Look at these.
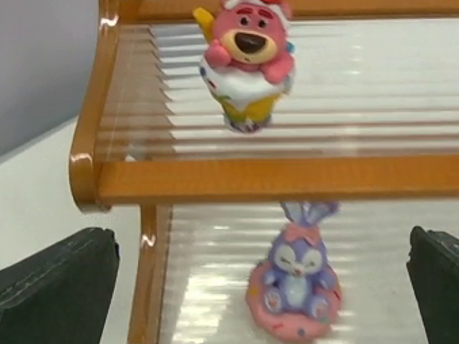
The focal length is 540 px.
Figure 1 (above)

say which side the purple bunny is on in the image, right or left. right
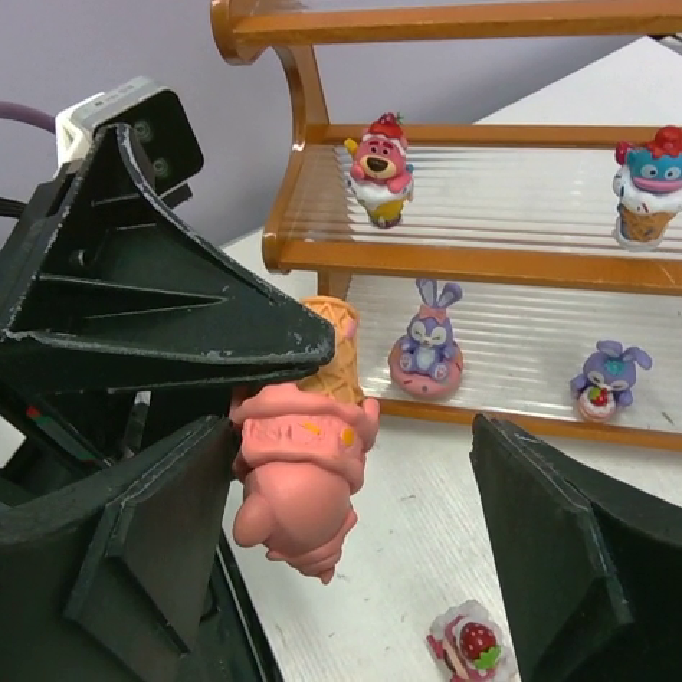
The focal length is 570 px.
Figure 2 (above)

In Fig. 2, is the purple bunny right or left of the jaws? right
